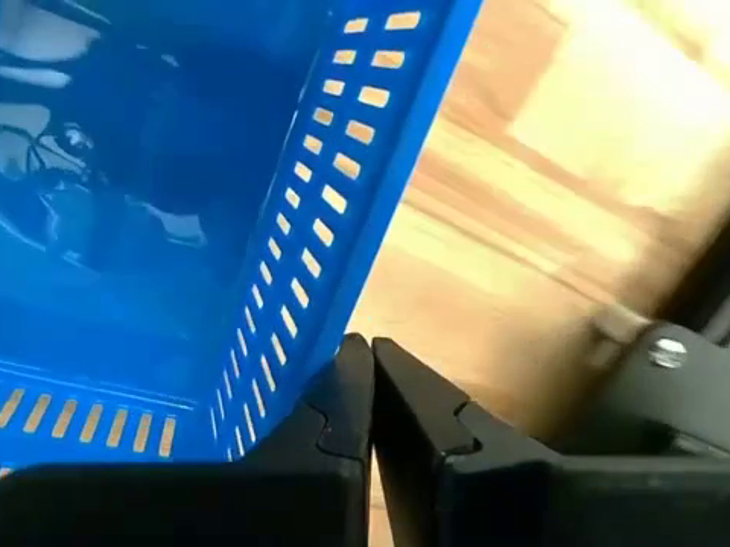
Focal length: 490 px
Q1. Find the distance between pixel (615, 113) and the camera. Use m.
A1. 0.153 m

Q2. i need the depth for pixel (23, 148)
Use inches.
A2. 4.5 in

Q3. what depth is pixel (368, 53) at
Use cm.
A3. 9.9 cm

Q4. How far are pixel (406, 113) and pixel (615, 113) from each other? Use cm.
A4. 10.2 cm

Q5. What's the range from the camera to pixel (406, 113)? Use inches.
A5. 3.2 in

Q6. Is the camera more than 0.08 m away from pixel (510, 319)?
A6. yes

